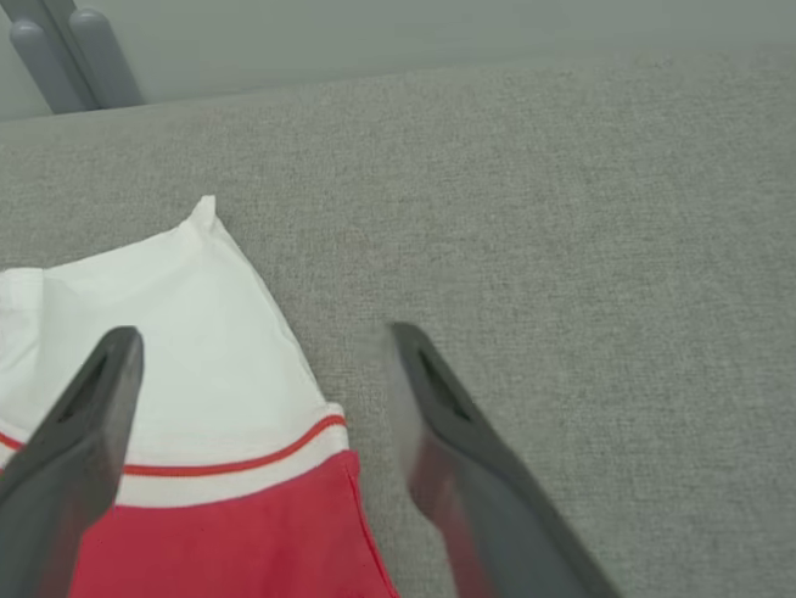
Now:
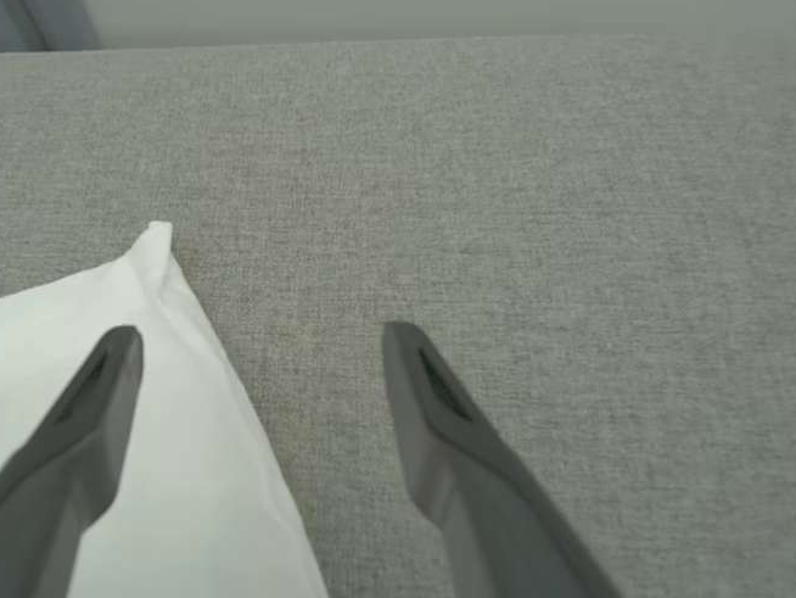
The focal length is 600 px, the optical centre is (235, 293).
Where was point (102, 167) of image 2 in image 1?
[169, 173]
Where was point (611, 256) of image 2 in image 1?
[497, 198]
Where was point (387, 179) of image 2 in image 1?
[353, 165]
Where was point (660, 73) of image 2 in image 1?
[539, 84]
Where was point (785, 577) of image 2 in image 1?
[603, 369]
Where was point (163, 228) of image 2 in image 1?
[211, 203]
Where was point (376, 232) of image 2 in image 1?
[346, 196]
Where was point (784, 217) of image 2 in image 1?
[616, 166]
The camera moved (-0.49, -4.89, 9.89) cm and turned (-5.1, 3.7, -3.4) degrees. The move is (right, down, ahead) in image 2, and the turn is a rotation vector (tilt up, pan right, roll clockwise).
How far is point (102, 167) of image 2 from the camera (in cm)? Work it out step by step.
Same point in image 1: (169, 173)
Lens distortion: small
Without the rotation = (169, 173) rotated by (5.1, -3.7, 3.4) degrees = (137, 110)
Disparity in y = 110 − 167 = -57 px
Pixels from centre = 110 − 293 = -183 px
Depth = (focal length × move down − pixels from centre × move ahead) / disparity = (600 × (-4.89) − (-183) × 9.89) / (-57) = (-2934 − (-1809.87)) / (-57) = -1124.13 / (-57) = 19.7 cm
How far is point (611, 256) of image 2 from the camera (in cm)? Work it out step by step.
Same point in image 1: (497, 198)
Lens distortion: small
Without the rotation = (497, 198) rotated by (5.1, -3.7, 3.4) degrees = (463, 160)
Disparity in x = 463 − 611 = -148 px
Pixels from centre = 463 − 235 = 228 px
Depth = (focal length × move right − pixels from centre × move ahead) / disparity = (600 × (-0.49) − 228 × 9.89) / (-148) = (-294 − 2254.92) / (-148) = -2548.92 / (-148) = 17.2 cm
